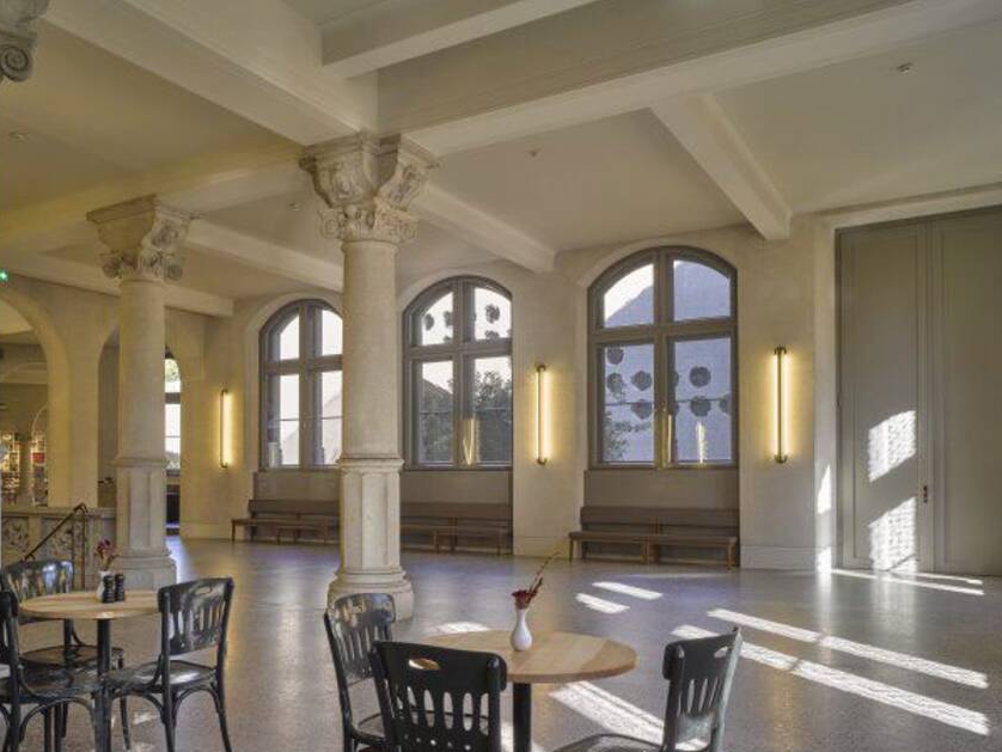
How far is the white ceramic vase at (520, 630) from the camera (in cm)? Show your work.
Opposite edges: (519, 609), (524, 651)
Physical size ≈ 15.5 cm
Size in pixels = √((524 - 519)² + (651 - 609)²) = 42 px
Focal length ≈ 970 px
Depth = focal length × physical size / size in pixels = 970 × 15.5 / 42 = 358.0 cm
